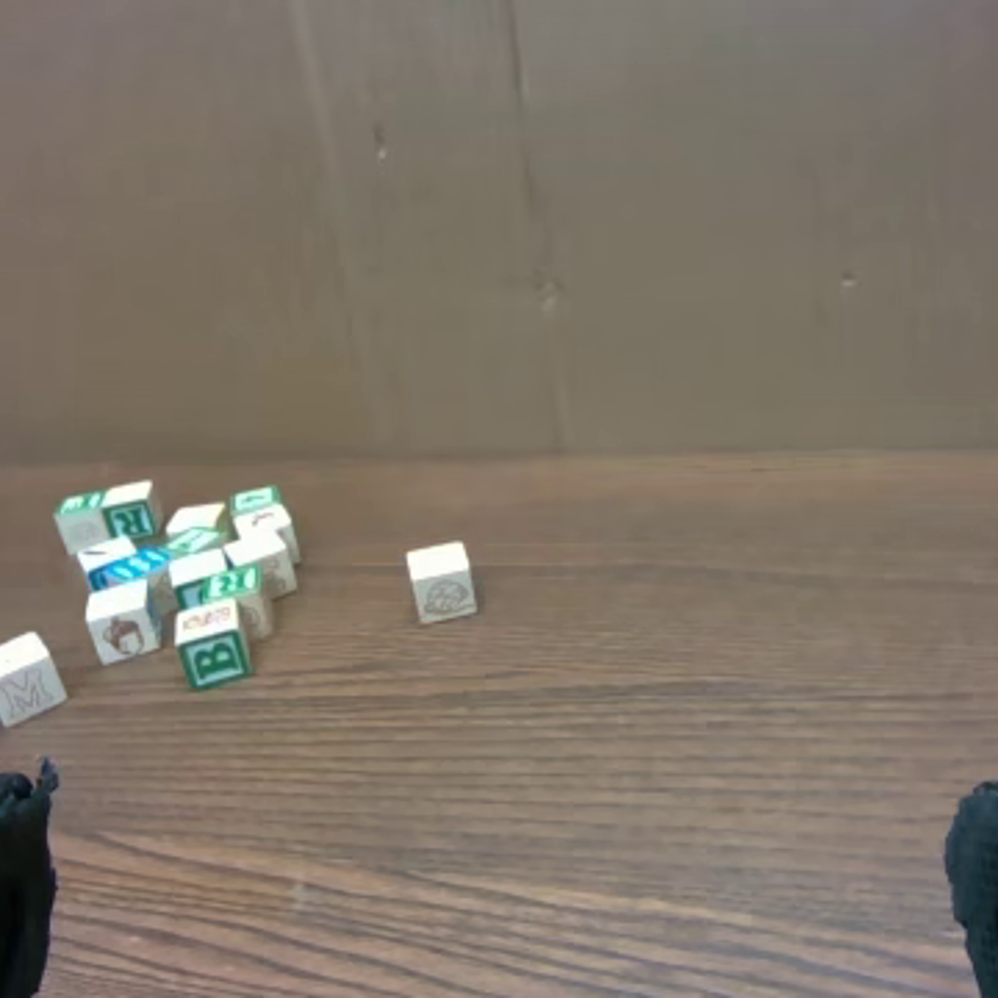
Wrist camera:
Prompt: How far does the hand need to go straight ahead to be even with the lone cube?
Response: 0.331 meters

Prompt: Work out how far left or right the lone cube is from the claw.
Response: left 0.040 meters

